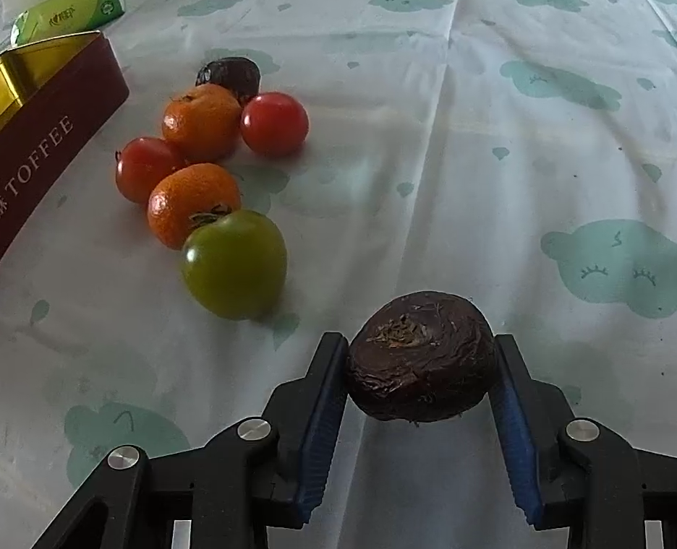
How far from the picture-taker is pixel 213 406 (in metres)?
0.143

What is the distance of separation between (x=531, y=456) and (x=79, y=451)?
153 mm

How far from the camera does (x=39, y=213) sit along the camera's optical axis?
0.217m

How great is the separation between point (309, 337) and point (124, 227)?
11.2 centimetres

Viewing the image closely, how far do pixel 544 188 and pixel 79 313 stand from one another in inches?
8.24

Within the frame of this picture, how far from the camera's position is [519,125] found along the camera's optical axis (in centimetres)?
19.6

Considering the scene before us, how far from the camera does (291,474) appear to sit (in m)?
0.074

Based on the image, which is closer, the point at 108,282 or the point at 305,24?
the point at 108,282

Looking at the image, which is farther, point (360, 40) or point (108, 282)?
point (360, 40)

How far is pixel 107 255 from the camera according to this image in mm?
189

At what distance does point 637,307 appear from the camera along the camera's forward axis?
13.5 cm

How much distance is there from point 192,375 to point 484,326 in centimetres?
10.1

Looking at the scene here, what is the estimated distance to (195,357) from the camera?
6.06 inches

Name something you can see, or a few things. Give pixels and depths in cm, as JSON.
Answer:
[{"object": "green tomato", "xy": [233, 264], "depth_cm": 13.8}, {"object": "small dark fruit", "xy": [229, 76], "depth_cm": 21.2}, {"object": "dark wrinkled fruit", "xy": [421, 365], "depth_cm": 9.7}]

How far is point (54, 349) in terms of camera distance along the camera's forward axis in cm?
16.4

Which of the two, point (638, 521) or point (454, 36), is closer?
point (638, 521)

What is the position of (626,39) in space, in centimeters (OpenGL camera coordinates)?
(20.3, 16.9, -23.8)

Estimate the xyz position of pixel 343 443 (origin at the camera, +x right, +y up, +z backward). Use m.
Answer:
(0.000, -0.052, -0.130)
